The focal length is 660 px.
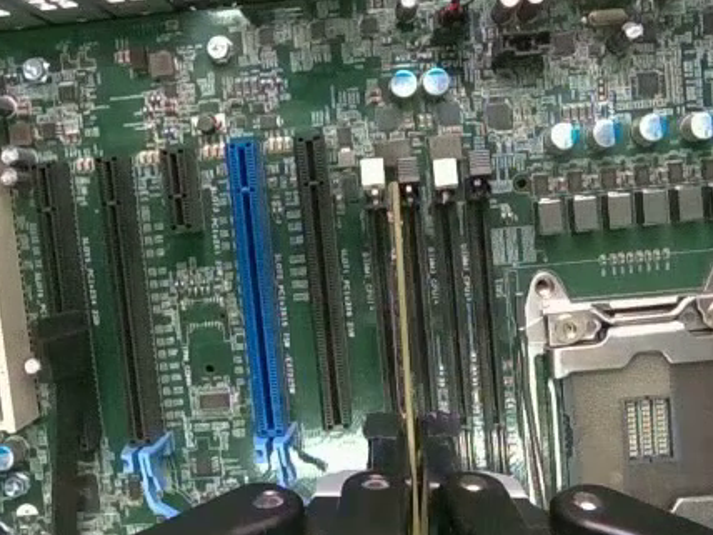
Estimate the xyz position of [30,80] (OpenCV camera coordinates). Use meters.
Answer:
(-0.102, -0.059, 0.203)

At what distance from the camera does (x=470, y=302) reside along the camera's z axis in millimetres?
204

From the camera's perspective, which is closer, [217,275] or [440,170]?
[440,170]

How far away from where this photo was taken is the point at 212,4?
0.200 metres

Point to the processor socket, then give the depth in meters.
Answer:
[648,407], 0.204 meters

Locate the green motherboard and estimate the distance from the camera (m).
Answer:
[195, 374], 0.213 m

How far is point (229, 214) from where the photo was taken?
0.676 ft

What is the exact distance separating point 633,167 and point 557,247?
3.4 cm

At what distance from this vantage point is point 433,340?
0.205 meters

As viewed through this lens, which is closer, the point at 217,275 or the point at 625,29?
the point at 625,29

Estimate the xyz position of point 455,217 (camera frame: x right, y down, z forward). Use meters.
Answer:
(0.030, -0.015, 0.201)

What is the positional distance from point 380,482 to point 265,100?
0.129 m

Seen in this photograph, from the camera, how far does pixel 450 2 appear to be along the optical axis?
0.577ft

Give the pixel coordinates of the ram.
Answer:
(403,324)

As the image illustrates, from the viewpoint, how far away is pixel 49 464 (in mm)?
220

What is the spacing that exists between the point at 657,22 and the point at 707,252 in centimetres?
7.2

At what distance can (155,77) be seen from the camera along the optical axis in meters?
0.200

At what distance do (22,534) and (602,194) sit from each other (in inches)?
8.58

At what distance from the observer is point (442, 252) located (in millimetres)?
202
